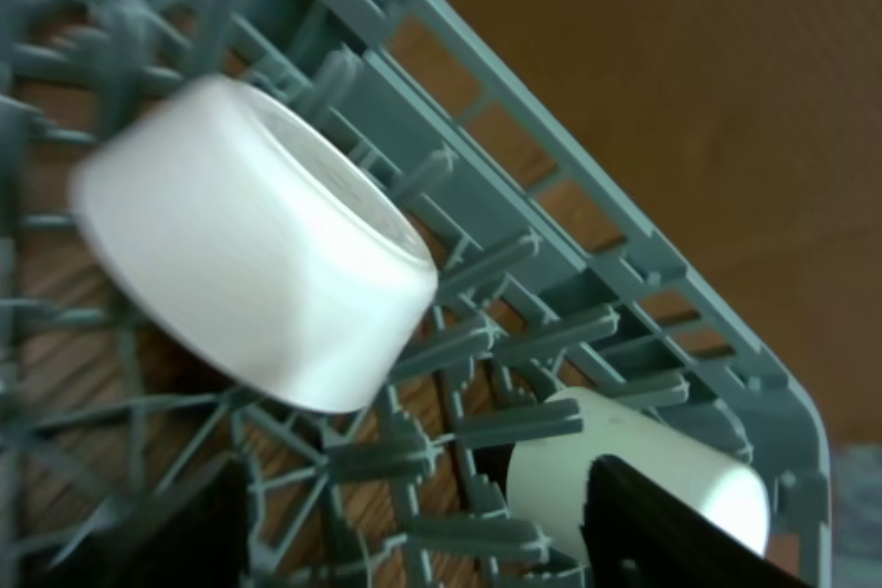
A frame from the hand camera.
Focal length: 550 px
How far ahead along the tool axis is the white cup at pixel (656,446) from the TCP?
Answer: 102 mm
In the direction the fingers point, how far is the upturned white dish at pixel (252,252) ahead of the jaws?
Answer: 62 mm
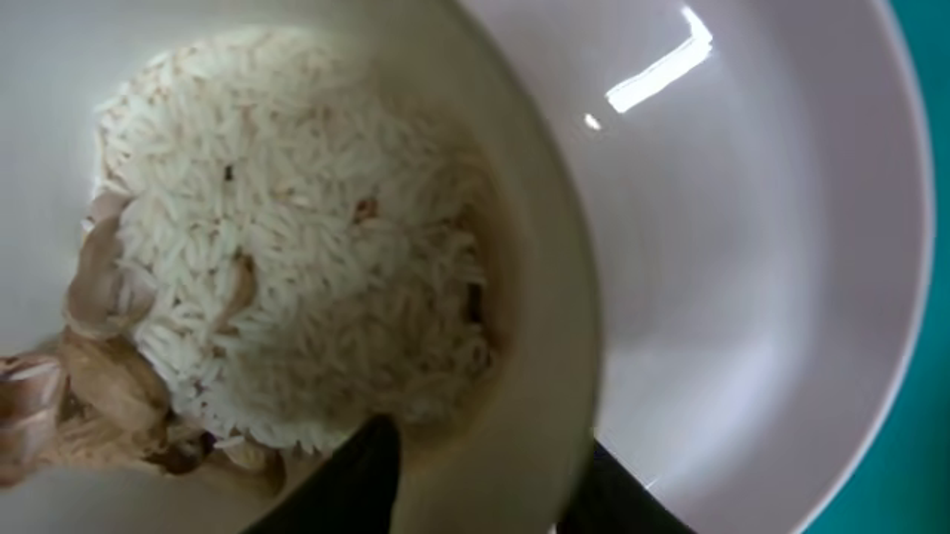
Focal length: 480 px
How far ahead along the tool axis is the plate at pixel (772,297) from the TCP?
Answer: 23 mm
